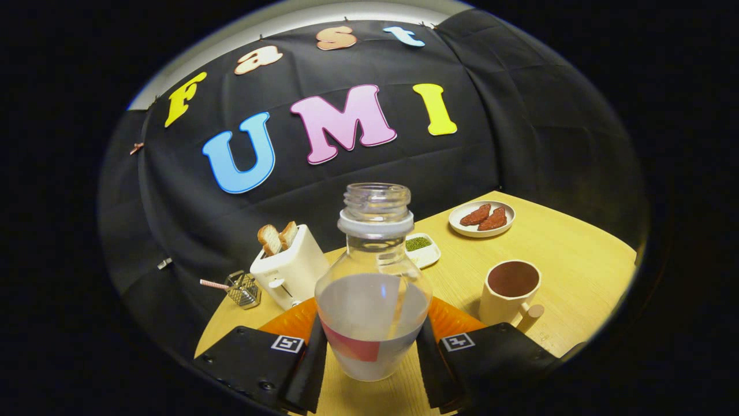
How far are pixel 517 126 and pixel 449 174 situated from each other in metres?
0.523

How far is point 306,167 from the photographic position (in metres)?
0.619

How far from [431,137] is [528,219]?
0.524 metres

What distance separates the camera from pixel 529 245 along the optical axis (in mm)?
339

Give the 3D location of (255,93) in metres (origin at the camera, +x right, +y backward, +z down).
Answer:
(-0.483, -0.489, -0.567)

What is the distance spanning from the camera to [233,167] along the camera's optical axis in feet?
1.781

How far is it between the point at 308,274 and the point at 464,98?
1.061 metres

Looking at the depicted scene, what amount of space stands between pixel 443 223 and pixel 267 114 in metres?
0.787

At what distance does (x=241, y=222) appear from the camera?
591 millimetres

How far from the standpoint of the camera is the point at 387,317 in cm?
7.5

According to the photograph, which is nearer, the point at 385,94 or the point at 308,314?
the point at 308,314

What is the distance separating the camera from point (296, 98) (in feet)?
1.787

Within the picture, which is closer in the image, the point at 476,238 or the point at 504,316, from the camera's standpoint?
the point at 504,316

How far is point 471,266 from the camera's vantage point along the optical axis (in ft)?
1.180

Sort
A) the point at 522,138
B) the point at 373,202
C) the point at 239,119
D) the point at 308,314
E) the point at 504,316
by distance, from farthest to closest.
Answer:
the point at 522,138, the point at 239,119, the point at 504,316, the point at 308,314, the point at 373,202

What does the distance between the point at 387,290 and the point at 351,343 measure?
0.043 m

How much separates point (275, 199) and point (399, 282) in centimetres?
65.6

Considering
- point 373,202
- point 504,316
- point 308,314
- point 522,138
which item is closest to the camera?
point 373,202

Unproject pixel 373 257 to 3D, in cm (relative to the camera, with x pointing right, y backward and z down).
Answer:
(0.0, -8.2, 2.1)

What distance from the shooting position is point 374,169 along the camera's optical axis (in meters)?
0.680

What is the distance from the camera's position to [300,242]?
362 mm

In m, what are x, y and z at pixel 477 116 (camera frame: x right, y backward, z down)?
(0.531, -0.737, -0.585)

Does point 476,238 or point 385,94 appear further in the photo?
point 385,94
